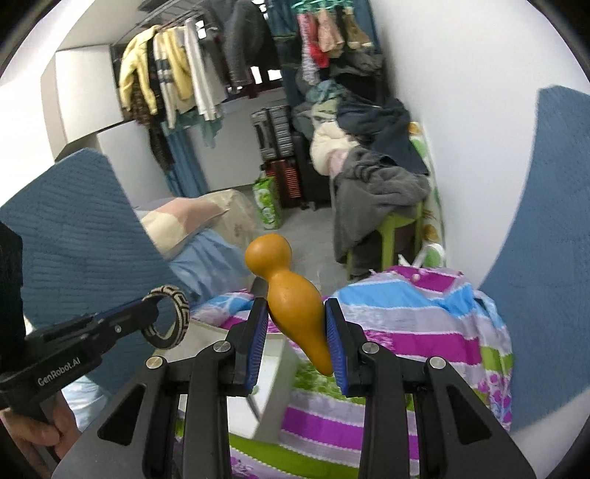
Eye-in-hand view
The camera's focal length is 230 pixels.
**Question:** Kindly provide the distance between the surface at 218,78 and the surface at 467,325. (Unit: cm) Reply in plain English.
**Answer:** The direct distance between the surface at 218,78 and the surface at 467,325 works out to 175.5 cm.

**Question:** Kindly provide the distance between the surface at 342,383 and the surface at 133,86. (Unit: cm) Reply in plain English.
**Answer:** The direct distance between the surface at 342,383 and the surface at 133,86 works out to 182.4 cm.

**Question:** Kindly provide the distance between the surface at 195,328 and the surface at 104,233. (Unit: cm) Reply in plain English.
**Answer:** The direct distance between the surface at 195,328 and the surface at 104,233 works out to 28.3 cm.

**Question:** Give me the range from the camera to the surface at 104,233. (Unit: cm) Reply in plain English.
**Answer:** The range from the camera to the surface at 104,233 is 34.1 cm.

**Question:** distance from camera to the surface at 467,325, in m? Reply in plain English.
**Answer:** The surface at 467,325 is at a depth of 0.354 m.

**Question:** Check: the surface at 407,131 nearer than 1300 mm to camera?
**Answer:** yes

